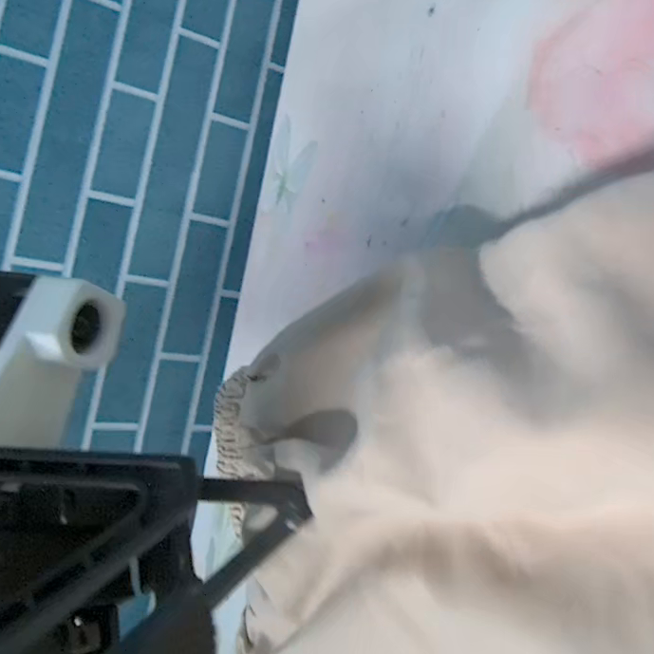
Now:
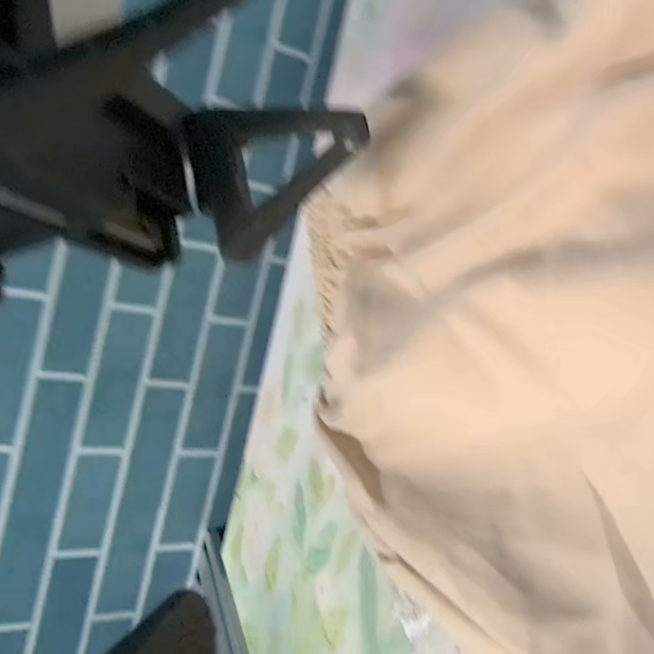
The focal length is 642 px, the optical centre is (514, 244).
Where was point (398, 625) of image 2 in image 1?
out of view
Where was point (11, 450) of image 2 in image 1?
out of view
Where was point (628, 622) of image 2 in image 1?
out of view
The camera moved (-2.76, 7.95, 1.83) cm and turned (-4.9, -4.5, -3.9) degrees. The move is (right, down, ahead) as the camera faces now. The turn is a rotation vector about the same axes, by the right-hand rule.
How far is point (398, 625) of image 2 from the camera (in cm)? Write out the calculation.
In image 1: out of view, so can't triangulate
Depth by eye ≈ 31.8 cm
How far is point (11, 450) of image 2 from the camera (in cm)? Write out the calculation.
In image 1: out of view, so can't triangulate
Depth by eye ≈ 53.8 cm
